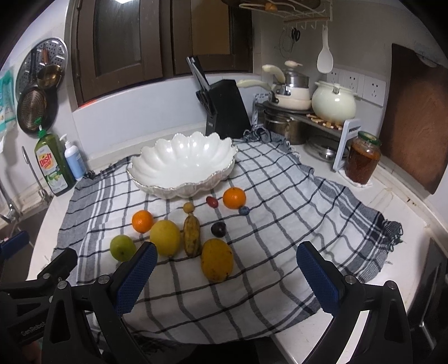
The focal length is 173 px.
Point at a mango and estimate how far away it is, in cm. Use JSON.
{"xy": [217, 259], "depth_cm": 23.5}
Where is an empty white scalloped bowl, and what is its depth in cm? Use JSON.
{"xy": [182, 165], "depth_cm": 50.0}
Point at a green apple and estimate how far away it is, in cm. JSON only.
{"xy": [122, 247], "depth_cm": 24.1}
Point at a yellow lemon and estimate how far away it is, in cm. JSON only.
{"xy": [165, 237], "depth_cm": 25.1}
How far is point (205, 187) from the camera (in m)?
0.355
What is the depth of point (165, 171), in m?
0.478
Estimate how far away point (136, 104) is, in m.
0.501
